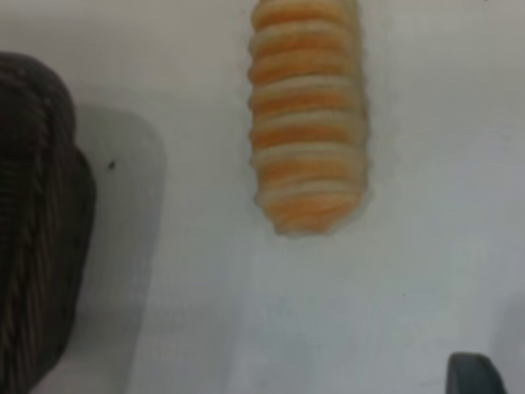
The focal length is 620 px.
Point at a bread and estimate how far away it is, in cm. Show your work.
Pixel: (307, 101)
Opposite edges: (253, 114), (366, 110)
Size in pixels = √((366 - 253)² + (114 - 110)²) = 113 px
True size ≈ 6.1 cm
Depth = focal length · true size / size in pixels = 620 · 6.1 / 113 = 33.5 cm
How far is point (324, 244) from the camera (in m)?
0.347
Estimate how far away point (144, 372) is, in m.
0.358
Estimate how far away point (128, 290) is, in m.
0.369
